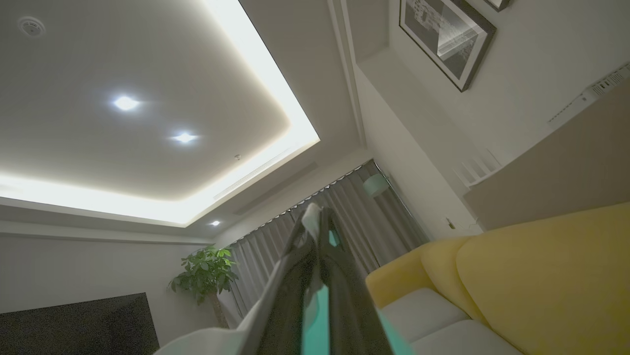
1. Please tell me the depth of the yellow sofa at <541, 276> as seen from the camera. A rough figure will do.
Depth: 53 cm.
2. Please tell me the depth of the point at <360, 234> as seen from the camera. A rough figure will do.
Depth: 348 cm.
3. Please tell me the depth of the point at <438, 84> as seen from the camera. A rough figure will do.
Depth: 152 cm.
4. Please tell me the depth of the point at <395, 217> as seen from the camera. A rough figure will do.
Depth: 340 cm.
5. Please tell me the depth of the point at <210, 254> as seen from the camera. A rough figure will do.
Depth: 323 cm.
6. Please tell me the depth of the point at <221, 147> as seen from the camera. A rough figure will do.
Depth: 260 cm.
